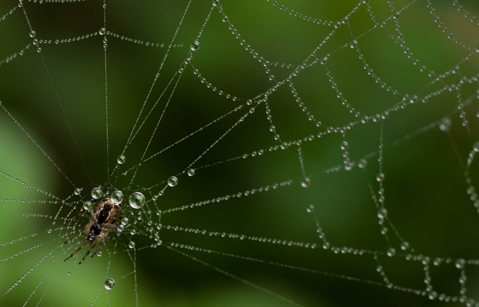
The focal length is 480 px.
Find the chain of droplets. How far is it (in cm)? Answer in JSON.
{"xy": [231, 196], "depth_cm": 6.3}
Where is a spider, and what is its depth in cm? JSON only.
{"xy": [98, 225], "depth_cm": 6.0}
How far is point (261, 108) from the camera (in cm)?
6.5
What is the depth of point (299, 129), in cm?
6.4
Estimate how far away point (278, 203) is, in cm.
6.4
